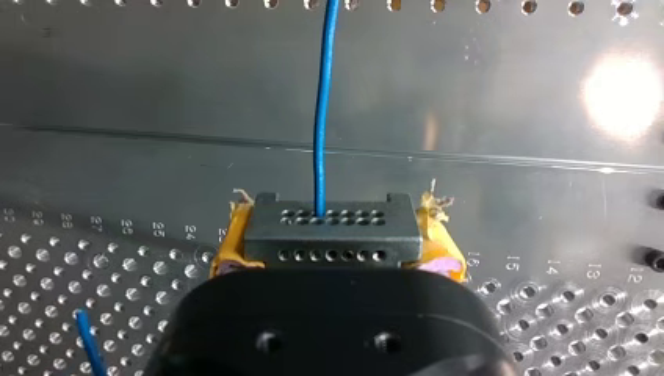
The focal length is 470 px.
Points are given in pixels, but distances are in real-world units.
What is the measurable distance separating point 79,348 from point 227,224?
16.0cm

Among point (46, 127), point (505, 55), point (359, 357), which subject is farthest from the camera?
point (46, 127)

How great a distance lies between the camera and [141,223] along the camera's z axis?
12.03 inches

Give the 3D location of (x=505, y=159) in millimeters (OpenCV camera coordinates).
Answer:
(91, -22, 252)

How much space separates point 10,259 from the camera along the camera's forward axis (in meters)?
0.334

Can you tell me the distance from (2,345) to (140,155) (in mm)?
205

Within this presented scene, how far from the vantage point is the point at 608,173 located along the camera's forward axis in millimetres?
245

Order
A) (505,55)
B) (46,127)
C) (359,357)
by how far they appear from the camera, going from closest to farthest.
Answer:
(359,357) < (505,55) < (46,127)

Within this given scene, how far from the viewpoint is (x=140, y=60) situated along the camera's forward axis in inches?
10.76

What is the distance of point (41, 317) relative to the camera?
0.344 metres

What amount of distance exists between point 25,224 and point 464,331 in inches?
13.29

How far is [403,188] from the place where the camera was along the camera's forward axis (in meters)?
0.268

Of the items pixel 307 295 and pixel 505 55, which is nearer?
pixel 307 295

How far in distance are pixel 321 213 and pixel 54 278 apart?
0.292m

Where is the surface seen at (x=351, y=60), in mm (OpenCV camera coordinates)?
(9, -75, 252)

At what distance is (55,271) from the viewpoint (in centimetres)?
33.1

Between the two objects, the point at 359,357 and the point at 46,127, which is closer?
the point at 359,357

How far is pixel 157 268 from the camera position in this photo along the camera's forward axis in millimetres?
315

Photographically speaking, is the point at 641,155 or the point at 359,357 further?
the point at 641,155

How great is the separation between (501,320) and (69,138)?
0.287 metres

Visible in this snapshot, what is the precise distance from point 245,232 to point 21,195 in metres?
0.277

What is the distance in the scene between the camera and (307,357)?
71 millimetres

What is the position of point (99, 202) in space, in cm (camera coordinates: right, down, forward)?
(-15.2, 0.1, 30.7)
